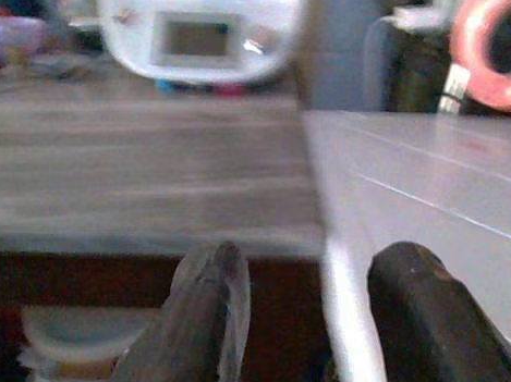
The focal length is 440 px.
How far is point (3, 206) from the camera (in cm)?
33.9
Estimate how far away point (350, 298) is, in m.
0.26
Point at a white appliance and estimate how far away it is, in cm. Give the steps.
Location: (233, 33)
Edge pixels: (104, 32), (300, 32)
Apparent size = 300 - 104 = 196 px
Real size ~ 27.7 cm
Distance from the camera = focal length * real size / apparent size = 440 * 27.7 / 196 = 62.2 cm
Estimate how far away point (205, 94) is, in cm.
63.4
